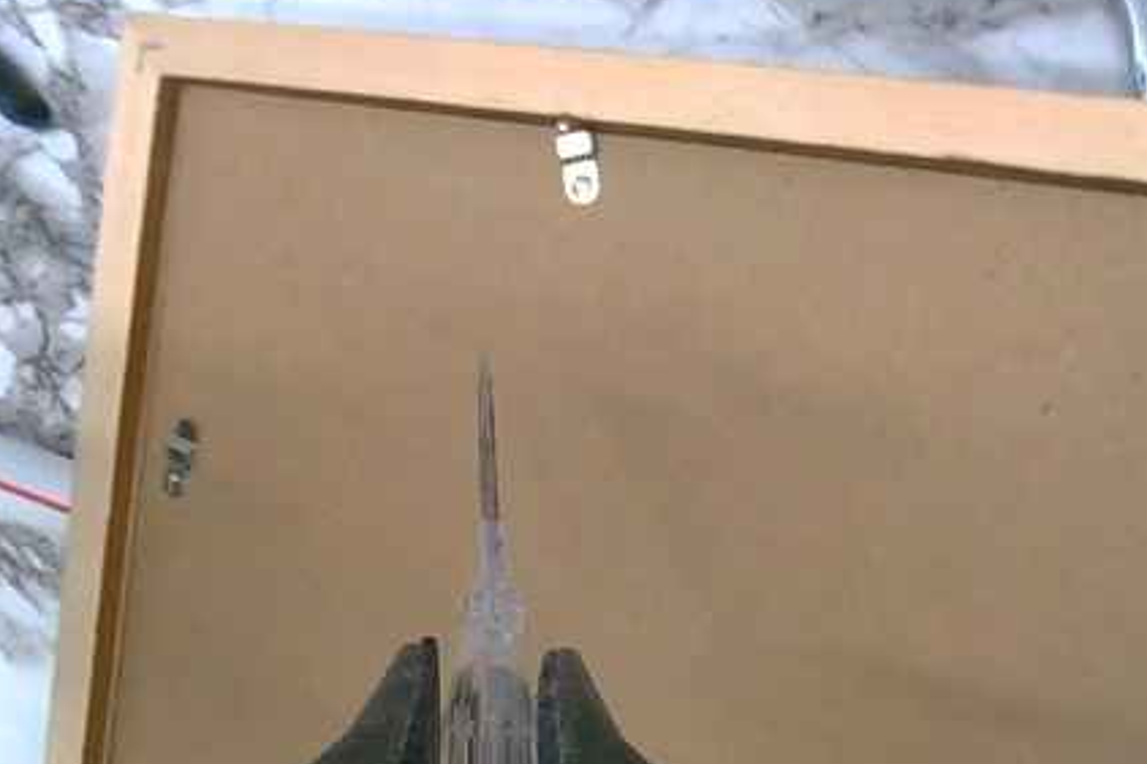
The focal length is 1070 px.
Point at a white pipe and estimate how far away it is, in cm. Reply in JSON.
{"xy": [23, 482], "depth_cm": 33.5}
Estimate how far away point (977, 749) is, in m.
0.223
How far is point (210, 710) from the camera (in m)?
0.301
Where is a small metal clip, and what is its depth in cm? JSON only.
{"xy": [577, 150], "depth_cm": 24.0}
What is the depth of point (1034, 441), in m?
0.212
